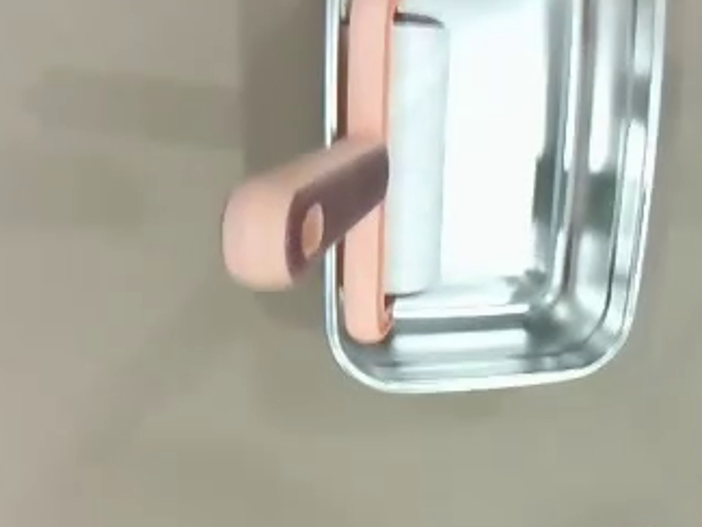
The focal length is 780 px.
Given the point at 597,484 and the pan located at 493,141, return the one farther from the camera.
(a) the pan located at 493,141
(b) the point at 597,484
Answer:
(b)
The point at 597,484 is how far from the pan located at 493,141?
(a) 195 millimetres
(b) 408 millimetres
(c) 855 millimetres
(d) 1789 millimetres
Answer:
(a)
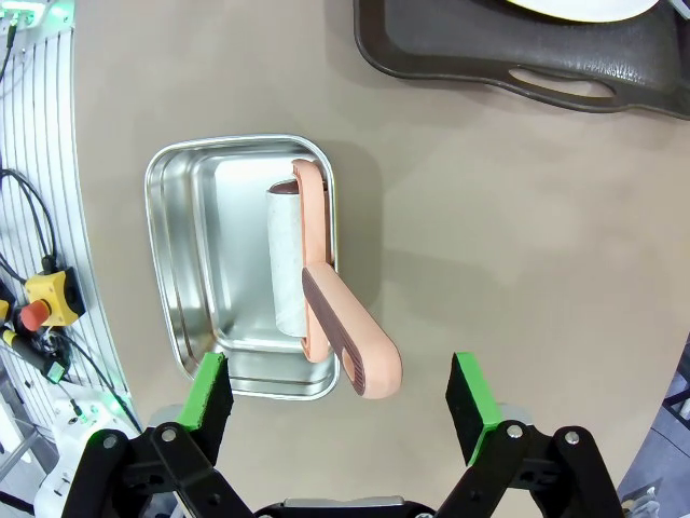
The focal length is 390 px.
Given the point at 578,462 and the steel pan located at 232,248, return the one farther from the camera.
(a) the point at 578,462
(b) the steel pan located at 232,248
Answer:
(b)
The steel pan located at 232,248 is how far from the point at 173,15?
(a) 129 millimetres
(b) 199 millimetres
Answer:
(b)
